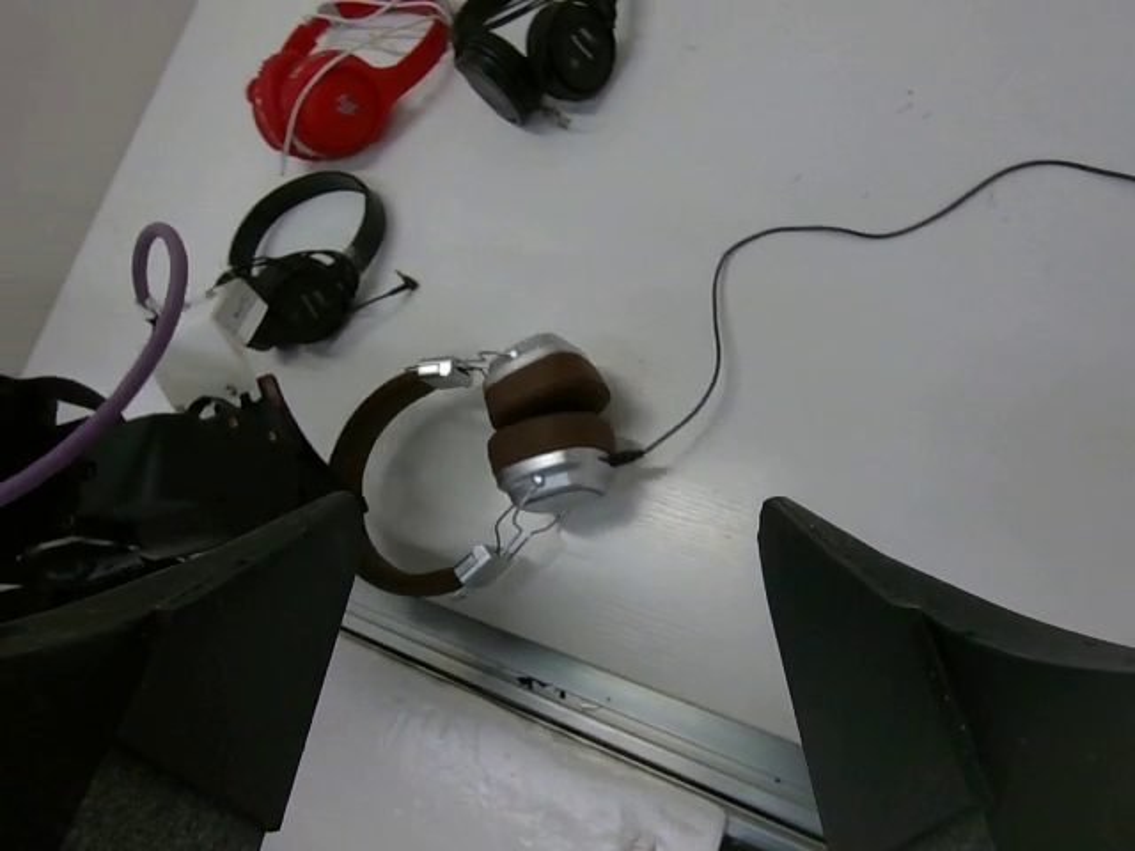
Who's closer to the camera, the earcup @ (561, 382) or the brown headband?
the earcup
Does the earcup @ (561, 382) have a width larger than 0.7 in? (yes/no)
yes
Figure out the length of the earcup @ (561, 382). No need to be exact.
about 3 in
